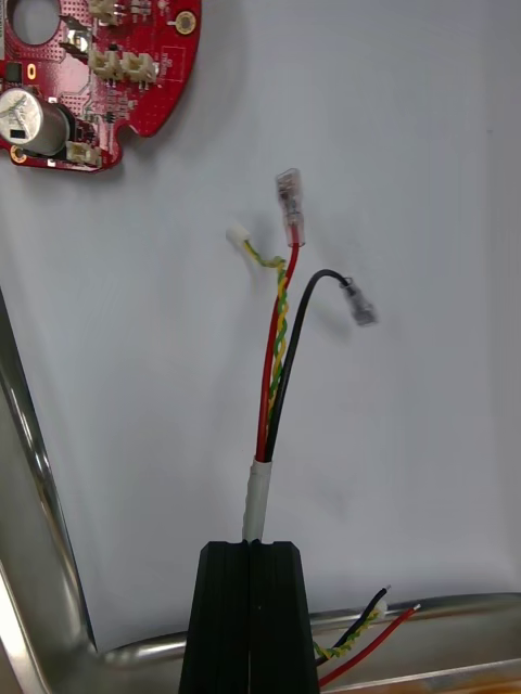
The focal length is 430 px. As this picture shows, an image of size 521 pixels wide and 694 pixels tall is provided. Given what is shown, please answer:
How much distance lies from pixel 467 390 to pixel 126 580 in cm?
17.1

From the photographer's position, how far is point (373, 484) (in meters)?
0.185

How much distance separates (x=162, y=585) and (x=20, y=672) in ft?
0.200

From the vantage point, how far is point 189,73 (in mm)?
130

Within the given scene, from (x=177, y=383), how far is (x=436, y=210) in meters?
0.118

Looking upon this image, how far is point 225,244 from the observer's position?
0.519ft

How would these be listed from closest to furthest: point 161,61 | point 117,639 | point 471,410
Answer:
point 161,61, point 471,410, point 117,639

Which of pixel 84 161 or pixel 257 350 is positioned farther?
pixel 257 350

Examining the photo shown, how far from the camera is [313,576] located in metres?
0.196

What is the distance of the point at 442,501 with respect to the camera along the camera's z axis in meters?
0.188

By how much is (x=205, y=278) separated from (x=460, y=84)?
0.112 metres

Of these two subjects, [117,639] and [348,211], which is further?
[117,639]

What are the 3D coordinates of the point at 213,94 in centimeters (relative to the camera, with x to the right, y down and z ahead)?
(-1.3, -8.6, 14.6)

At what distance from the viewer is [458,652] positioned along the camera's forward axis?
7.15 inches

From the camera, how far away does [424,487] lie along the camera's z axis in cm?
18.6

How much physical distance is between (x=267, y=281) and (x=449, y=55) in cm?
9.9

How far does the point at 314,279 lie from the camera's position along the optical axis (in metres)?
0.162

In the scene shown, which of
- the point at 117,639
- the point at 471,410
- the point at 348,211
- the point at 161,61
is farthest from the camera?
the point at 117,639

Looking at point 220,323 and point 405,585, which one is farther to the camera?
point 405,585

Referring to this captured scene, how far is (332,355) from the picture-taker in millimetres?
170

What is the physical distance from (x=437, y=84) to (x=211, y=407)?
0.472 ft

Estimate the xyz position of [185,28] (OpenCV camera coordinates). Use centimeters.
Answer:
(-2.0, -9.6, 12.7)

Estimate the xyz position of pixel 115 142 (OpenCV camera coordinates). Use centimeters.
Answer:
(-4.4, -6.6, 13.8)
